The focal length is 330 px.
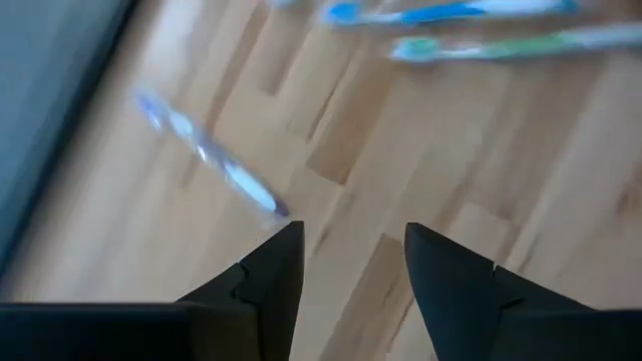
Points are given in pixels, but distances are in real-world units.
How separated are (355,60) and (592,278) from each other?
0.234 m

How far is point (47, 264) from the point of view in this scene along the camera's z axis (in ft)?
1.082

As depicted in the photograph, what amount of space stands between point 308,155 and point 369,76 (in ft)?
0.270

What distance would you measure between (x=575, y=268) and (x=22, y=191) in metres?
0.491

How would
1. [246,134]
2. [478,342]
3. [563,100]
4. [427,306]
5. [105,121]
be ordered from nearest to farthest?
1. [478,342]
2. [427,306]
3. [563,100]
4. [246,134]
5. [105,121]

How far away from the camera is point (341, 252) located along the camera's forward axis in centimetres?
26.0

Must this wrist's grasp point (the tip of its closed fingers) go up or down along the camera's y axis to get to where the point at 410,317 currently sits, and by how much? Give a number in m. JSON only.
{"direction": "down", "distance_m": 0.081}

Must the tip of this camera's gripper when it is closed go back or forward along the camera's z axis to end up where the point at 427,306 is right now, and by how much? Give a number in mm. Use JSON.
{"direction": "back", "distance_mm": 25}

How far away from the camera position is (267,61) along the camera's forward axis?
290mm

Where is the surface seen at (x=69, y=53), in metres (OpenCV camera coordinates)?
(-0.259, -0.133, 0.329)

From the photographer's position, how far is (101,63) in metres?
0.327

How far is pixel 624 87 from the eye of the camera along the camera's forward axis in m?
0.223

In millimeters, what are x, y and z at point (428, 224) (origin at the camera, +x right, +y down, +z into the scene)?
(80, 31, 246)

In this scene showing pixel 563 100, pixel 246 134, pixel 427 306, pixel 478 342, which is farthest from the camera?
pixel 246 134

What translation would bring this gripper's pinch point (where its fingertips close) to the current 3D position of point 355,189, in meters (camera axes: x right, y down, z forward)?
(0.016, -0.015, 0.152)

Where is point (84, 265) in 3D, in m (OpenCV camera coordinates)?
(-0.236, 0.081, 0.319)

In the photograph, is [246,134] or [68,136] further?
[68,136]

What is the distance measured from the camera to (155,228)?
0.996 ft

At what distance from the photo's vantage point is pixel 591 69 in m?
0.228

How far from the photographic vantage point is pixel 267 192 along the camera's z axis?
0.280m

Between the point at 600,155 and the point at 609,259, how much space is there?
7.0cm

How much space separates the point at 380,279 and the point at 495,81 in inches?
6.83

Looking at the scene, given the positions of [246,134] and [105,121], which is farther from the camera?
[105,121]

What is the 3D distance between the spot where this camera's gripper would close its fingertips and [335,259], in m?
0.157

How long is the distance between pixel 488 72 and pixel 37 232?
1.493ft

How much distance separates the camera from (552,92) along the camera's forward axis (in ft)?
0.766

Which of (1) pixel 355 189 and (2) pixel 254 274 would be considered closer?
(2) pixel 254 274
